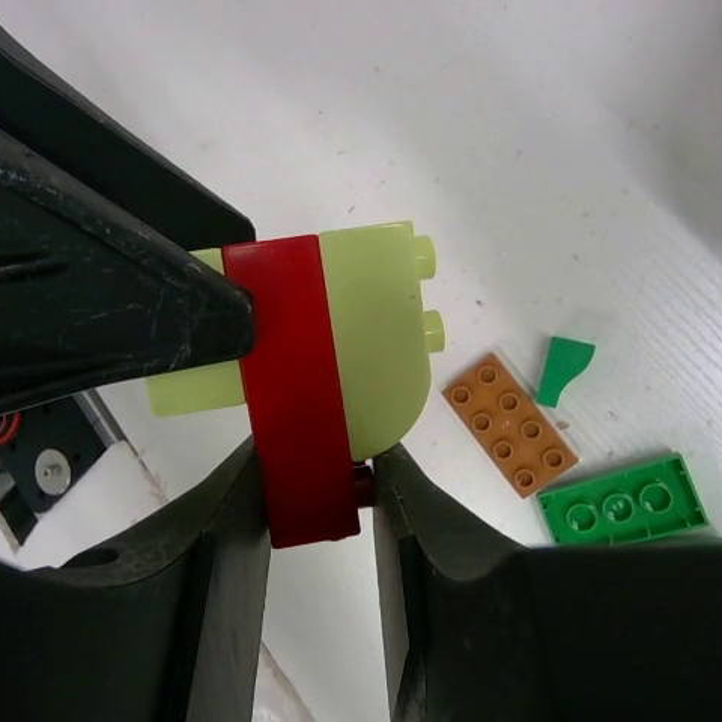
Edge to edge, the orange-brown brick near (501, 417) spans 30 mm.
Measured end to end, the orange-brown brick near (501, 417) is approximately 63 mm.
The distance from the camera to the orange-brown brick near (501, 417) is 280 mm.
